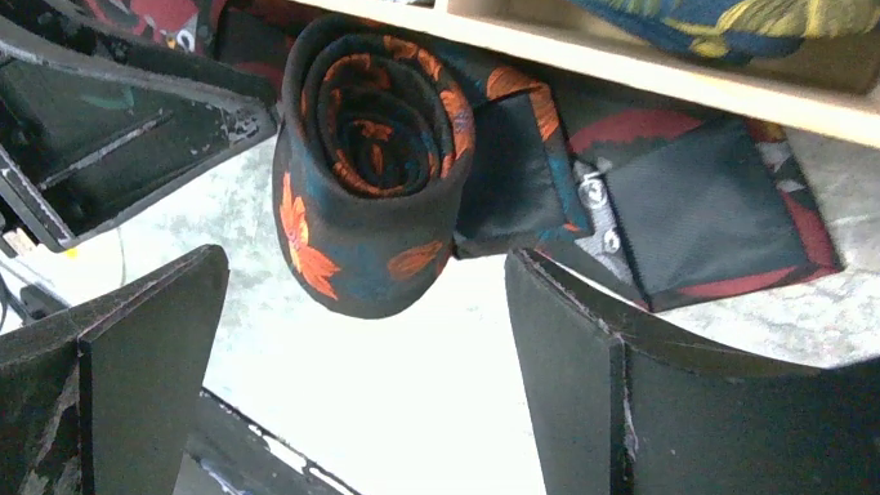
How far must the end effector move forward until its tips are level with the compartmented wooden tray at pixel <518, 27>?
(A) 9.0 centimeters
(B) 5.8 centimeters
B
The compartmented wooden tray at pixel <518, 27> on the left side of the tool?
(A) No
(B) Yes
A
